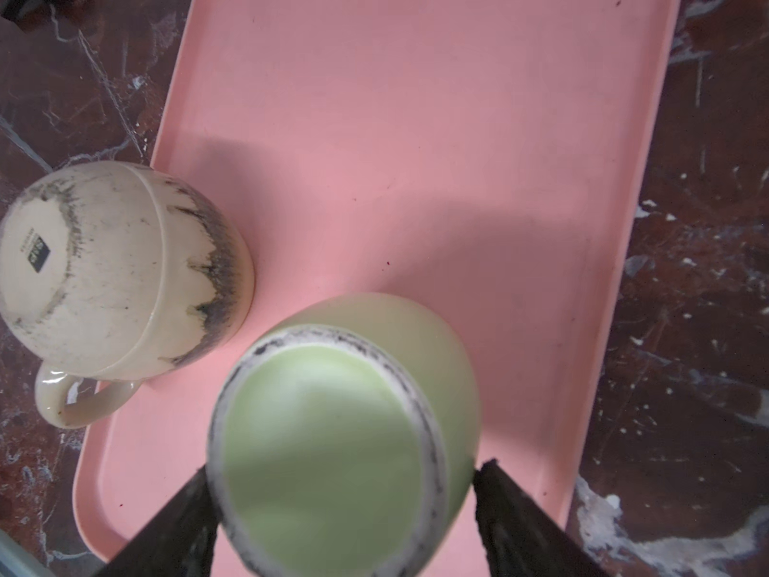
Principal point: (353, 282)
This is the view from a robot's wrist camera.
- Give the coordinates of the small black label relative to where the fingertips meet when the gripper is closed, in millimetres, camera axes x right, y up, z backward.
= (-120, 64, -34)
